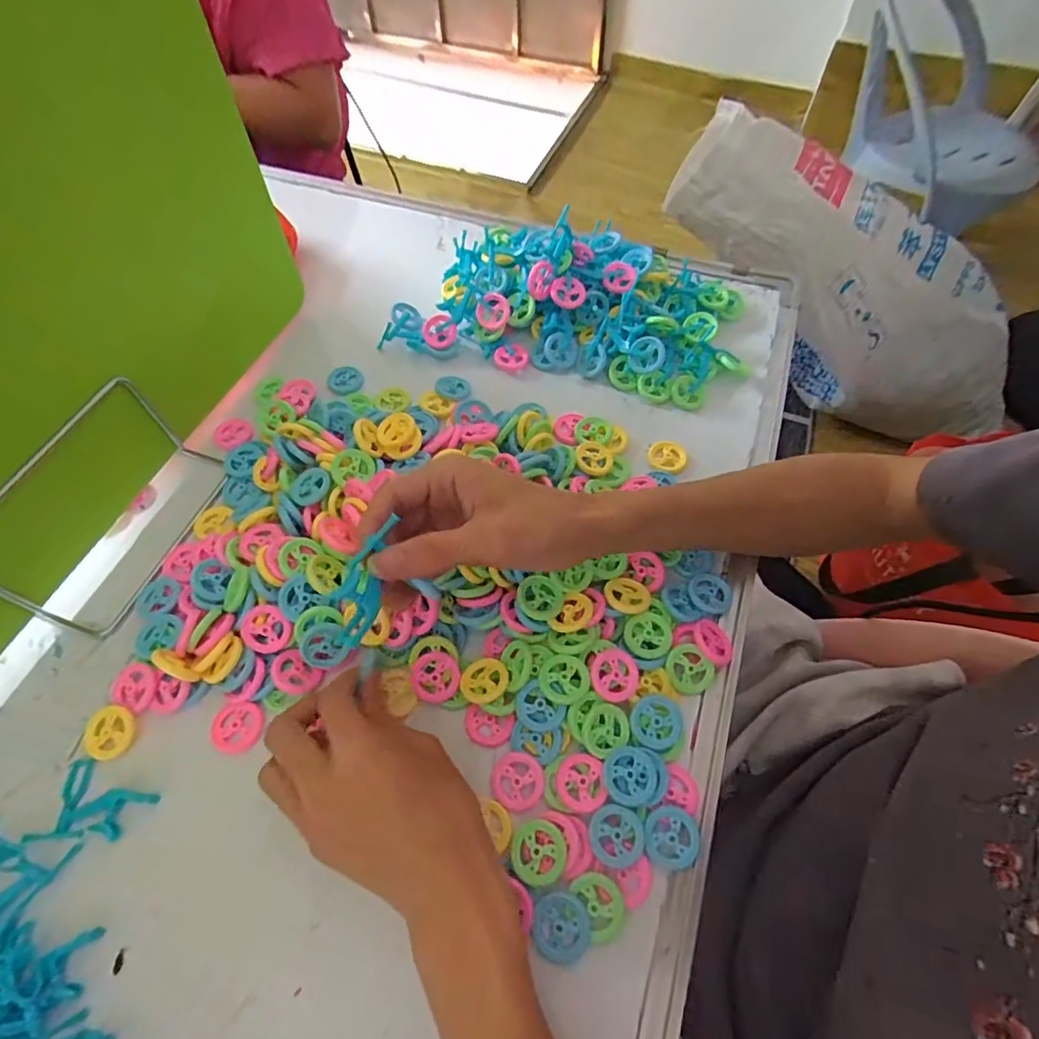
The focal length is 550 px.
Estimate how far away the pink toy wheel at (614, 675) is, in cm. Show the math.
Endpoints: (614, 647), (614, 703)
Physical size ~ 3.3 cm
Size in pixels = 703 - 647 = 56 px
Depth = focal length * physical size / size in pixels = 550 * 3.3 / 56 = 32.4 cm
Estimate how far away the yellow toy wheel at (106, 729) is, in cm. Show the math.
Endpoints: (109, 704), (109, 760)
Physical size ~ 3.3 cm
Size in pixels = 760 - 704 = 56 px
Depth = focal length * physical size / size in pixels = 550 * 3.3 / 56 = 32.4 cm
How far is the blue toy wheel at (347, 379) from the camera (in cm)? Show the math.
Endpoints: (327, 381), (364, 381)
Physical size ~ 3.2 cm
Size in pixels = 364 - 327 = 37 px
Depth = focal length * physical size / size in pixels = 550 * 3.2 / 37 = 47.6 cm
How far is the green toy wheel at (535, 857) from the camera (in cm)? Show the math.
Endpoints: (538, 818), (538, 889)
Physical size ~ 3.7 cm
Size in pixels = 889 - 818 = 71 px
Depth = focal length * physical size / size in pixels = 550 * 3.7 / 71 = 28.7 cm
